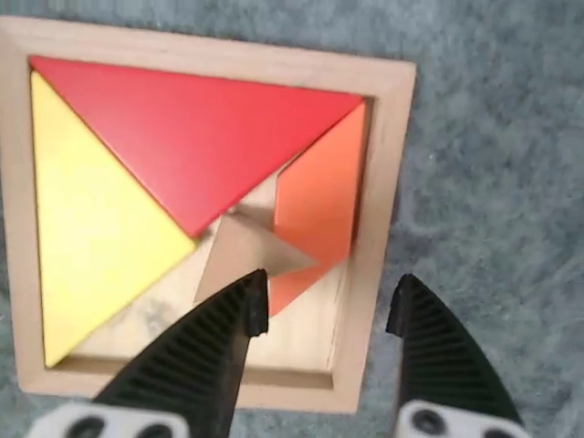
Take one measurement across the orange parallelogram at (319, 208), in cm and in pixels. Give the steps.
True size ≈ 2.8 cm
Opposite edges: (276, 204), (356, 213)
Size in the image = √((356 - 276)² + (213 - 204)²) = 81 px
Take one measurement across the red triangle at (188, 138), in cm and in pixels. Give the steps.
True size ≈ 4.8 cm
Opposite edges: (178, 224), (196, 76)
Size in the image = √((196 - 178)² + (224 - 76)²) = 149 px
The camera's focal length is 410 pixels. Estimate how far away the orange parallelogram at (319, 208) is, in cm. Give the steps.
Distance = focal length · true size / size in the image = 410 · 2.8 / 81 = 14.2 cm
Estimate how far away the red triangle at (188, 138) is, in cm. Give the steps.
Distance = focal length · true size / size in the image = 410 · 4.8 / 149 = 13.2 cm
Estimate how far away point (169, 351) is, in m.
0.092
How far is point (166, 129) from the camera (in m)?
0.133
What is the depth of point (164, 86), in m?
0.130
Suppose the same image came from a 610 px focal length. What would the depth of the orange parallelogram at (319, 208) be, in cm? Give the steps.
Distance = focal length · true size / size in the image = 610 · 2.8 / 81 = 21.1 cm
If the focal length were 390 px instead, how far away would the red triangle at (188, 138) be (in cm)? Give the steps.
Distance = focal length · true size / size in the image = 390 · 4.8 / 149 = 12.6 cm
